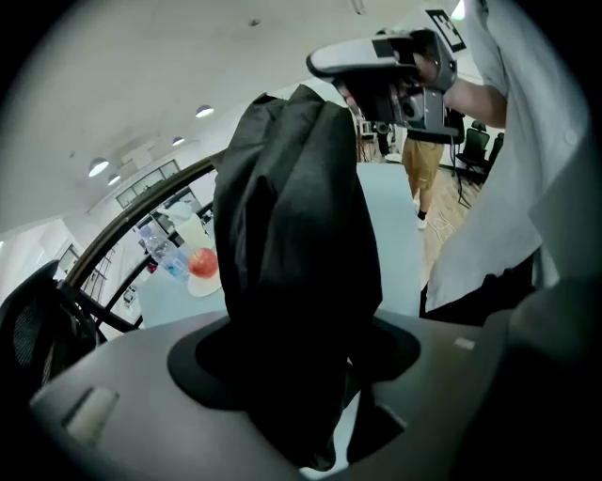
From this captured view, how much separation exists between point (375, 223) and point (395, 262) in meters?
0.16

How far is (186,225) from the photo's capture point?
1.283ft

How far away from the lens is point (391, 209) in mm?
451

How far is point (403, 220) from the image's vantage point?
394 mm

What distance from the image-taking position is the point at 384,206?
0.47 metres

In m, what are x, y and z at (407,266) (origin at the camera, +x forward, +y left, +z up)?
(0.274, -0.251, -0.063)

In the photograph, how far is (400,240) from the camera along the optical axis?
338mm

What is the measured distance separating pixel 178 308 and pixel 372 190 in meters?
0.86

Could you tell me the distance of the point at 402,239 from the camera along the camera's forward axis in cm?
33.9

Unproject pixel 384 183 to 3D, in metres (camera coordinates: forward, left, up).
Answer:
(0.614, -0.428, 0.274)

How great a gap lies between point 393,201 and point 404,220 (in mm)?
130

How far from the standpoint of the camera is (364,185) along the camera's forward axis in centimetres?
64.2

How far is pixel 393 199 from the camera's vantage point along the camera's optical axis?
49.3 centimetres

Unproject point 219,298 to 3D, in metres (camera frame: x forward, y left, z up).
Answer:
(0.321, 0.200, -0.153)

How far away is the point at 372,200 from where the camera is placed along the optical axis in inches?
20.46

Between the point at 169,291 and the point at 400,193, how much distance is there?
0.97m
